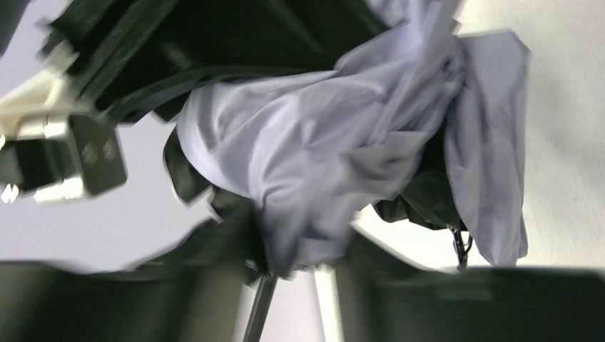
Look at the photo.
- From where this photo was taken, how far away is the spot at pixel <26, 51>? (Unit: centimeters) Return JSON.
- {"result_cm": 55.5}
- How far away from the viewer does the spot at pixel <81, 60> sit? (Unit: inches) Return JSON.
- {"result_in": 4.0}
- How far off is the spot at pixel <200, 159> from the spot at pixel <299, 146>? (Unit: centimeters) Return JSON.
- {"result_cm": 4.5}
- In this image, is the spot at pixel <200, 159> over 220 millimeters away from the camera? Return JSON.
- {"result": false}
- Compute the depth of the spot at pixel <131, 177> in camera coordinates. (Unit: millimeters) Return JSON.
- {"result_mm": 600}
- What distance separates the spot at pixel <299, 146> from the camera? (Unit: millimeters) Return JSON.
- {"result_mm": 112}
